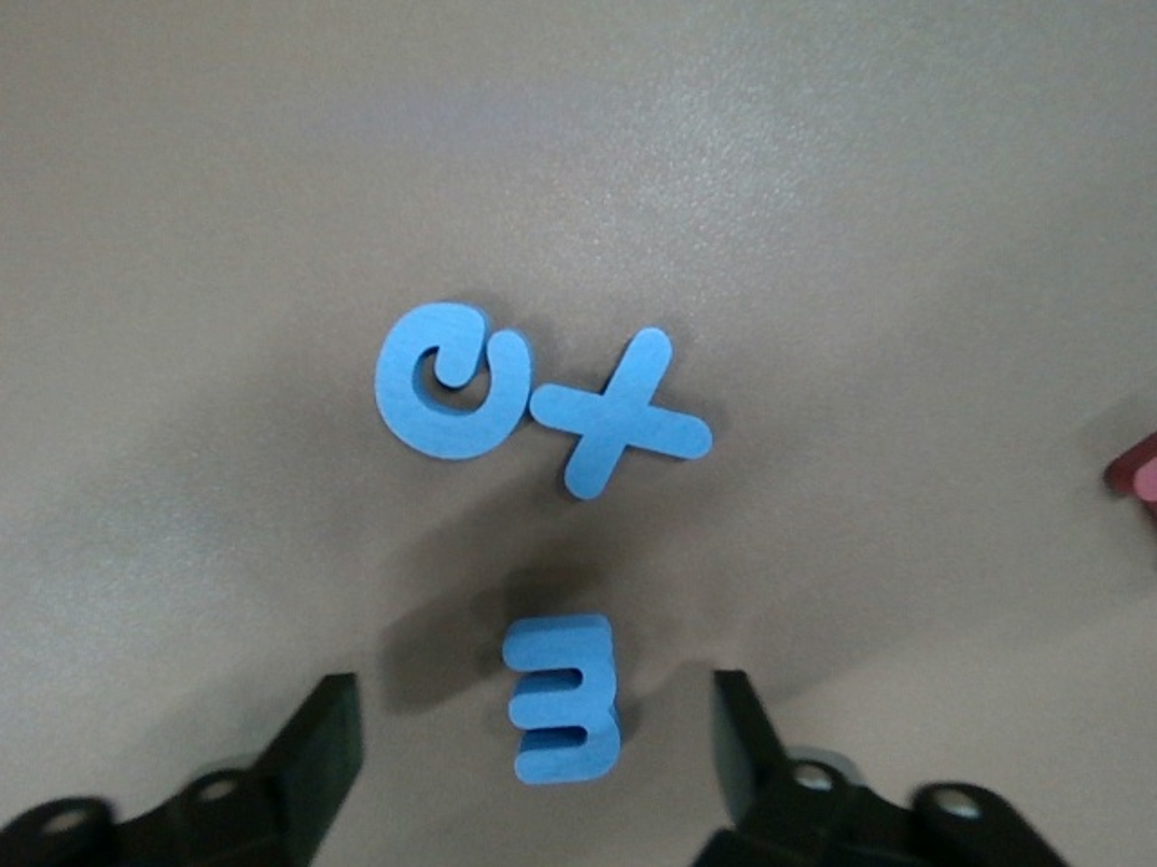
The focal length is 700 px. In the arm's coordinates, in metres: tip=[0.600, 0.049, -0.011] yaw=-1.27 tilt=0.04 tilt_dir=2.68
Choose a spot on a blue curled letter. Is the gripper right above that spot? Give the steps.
Blue curled letter: at (449, 380)
Where the gripper would land: (536, 690)
Gap right in the image ≈ -0.015 m
Gap up in the image ≈ 0.074 m
Image right, in the arm's axes = (cos(yaw), sin(yaw)) = (cos(-1.27), sin(-1.27)) = (0.296, -0.955)
Image up, in the arm's axes = (-sin(yaw), cos(yaw)) = (0.955, 0.296)
Move = gap right · image right + gap up · image up = -0.015 · (0.296, -0.955) + 0.074 · (0.955, 0.296) = (0.066, 0.036) m
Target = tip + move = (0.600, 0.049) + (0.066, 0.036) = (0.666, 0.085) m
Distance to move = √(0.066² + 0.036²) = 0.075 m
Lined up (within 0.02 m)? 0.075 ≥ 0.02, so no
